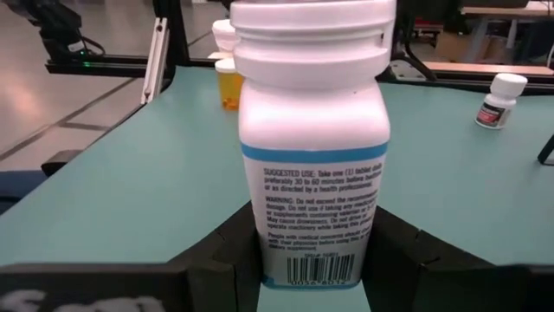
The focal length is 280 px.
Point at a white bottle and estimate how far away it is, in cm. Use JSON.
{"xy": [312, 48], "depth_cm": 5.7}
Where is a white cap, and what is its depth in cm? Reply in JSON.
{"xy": [508, 85], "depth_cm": 34.7}
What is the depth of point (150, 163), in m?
0.310
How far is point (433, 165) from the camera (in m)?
0.311
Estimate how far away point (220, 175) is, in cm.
29.6
